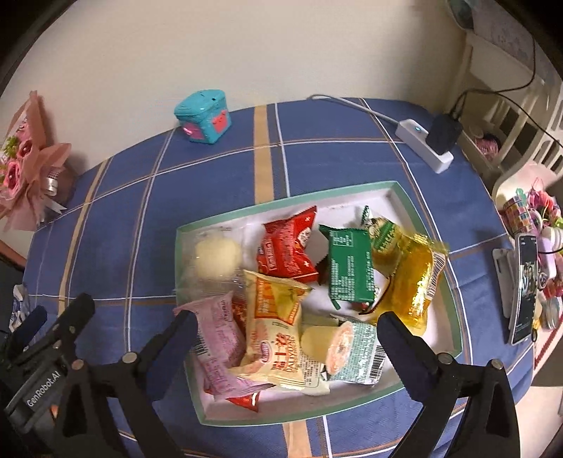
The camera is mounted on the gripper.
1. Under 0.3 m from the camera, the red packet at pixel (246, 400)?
yep
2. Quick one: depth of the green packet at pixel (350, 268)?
approx. 0.184 m
